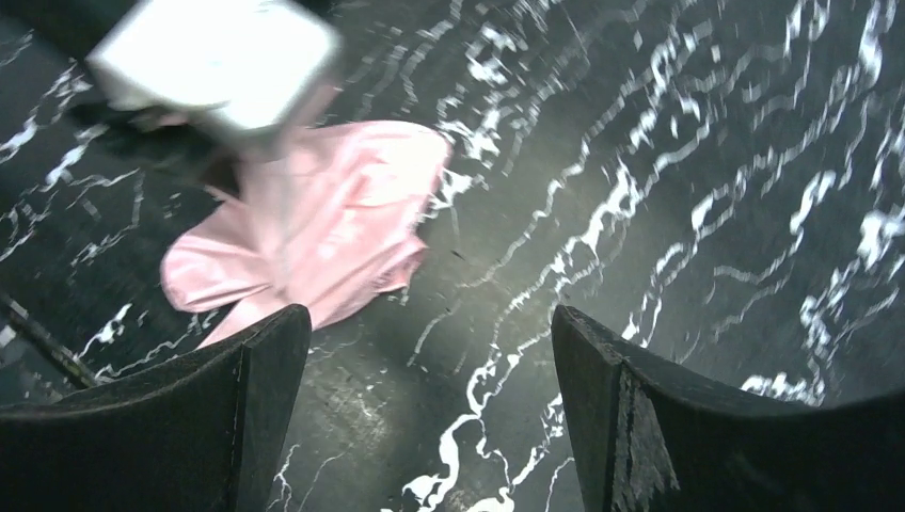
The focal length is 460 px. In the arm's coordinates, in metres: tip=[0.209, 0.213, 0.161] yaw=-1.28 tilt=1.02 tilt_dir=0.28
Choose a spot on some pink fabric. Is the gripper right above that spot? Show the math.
Pink fabric: pixel (360, 176)
Where the gripper would land: (434, 322)
Error right in the picture: about -0.039 m
Error up in the picture: about 0.076 m
Picture right, in the arm's axes = (cos(yaw), sin(yaw)) = (cos(-1.28), sin(-1.28)) = (0.287, -0.958)
Picture up, in the arm's axes = (-sin(yaw), cos(yaw)) = (0.958, 0.287)
Move = error right * picture right + error up * picture up = -0.039 * (0.287, -0.958) + 0.076 * (0.958, 0.287) = (0.062, 0.059) m
New position = tip + move = (0.209, 0.213) + (0.062, 0.059) = (0.271, 0.272) m
Distance to move = sqrt(0.062^2 + 0.059^2) = 0.086 m
Lined up (within 0.02 m)? 0.086 >= 0.02, so no
